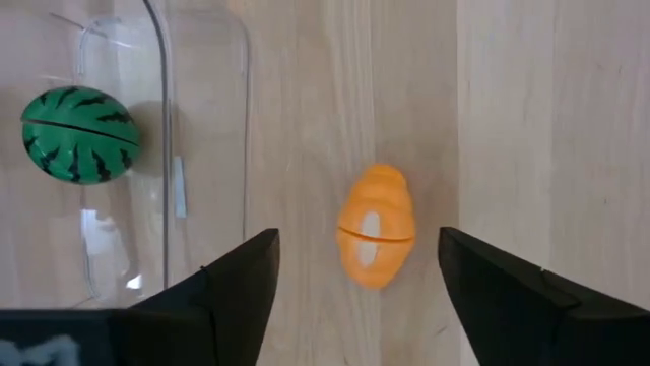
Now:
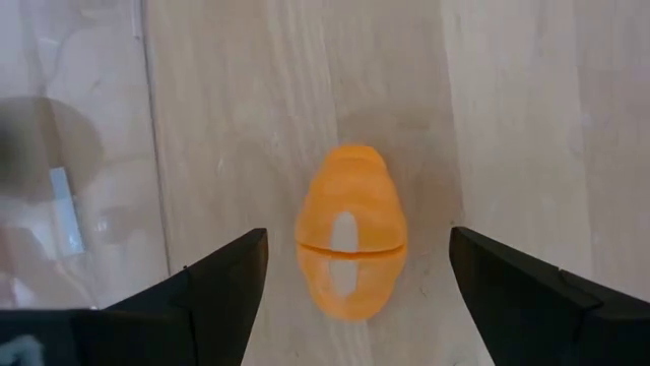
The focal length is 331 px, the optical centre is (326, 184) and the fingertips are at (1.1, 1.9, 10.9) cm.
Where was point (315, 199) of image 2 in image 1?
[353, 199]
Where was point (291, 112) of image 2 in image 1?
[344, 137]
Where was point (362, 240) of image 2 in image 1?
[382, 230]
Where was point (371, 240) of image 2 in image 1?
[388, 231]
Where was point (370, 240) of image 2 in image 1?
[388, 231]
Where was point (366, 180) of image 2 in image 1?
[389, 191]
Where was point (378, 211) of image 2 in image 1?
[396, 212]
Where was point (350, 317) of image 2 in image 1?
[368, 285]
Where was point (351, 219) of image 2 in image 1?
[376, 215]
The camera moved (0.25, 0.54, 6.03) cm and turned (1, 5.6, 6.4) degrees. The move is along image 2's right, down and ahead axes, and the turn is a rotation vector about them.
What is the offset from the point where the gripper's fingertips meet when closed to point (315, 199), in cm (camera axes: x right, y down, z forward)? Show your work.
Same point in image 1: (353, 199)
Lens distortion: small
With the camera's turn undone = (353, 199) rotated by (-1, -5.6, -6.4) degrees = (322, 203)
Shift in x = 322 - 315 = 7 px, too small to triangulate
Depth by eye: about 11.8 cm
Right of the camera = (x - centre x) * depth / focal length = (315 - 326) * 11.8 / 331 = -0.4 cm
Down from the camera = (y - centre y) * depth / focal length = (199 - 184) * 11.8 / 331 = 0.5 cm
From the fingertips = (right, down, depth) - fingertips = (-0.4, 0.5, 11.8) - (1.1, 1.9, 10.9) = (-1.5, -1.4, 0.9) cm
Is that point where the fingertips would close? maybe
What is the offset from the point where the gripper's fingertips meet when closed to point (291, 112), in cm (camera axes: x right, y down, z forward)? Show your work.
Same point in image 1: (344, 137)
Lens distortion: small
With the camera's turn undone = (344, 137) rotated by (-1, -5.6, -6.4) degrees = (307, 143)
Shift in y = 143 - 112 = 31 px
Pixels from centre = 143 - 184 = -41 px
Depth = (focal length * move down - pixels from centre * move ahead) / shift = (331 * 0.54 - (-41) * 6.03) / 31 = (178.74 - (-247.23)) / 31 = 425.97 / 31 = 13.7 cm
Right of the camera = (x - centre x) * depth / focal length = (291 - 326) * 13.7 / 331 = -1.4 cm
Down from the camera = (y - centre y) * depth / focal length = (112 - 184) * 13.7 / 331 = -3.0 cm
From the fingertips = (right, down, depth) - fingertips = (-1.4, -3.0, 13.7) - (1.1, 1.9, 10.9) = (-2.5, -4.9, 2.8) cm
Is that point where the fingertips would close? no
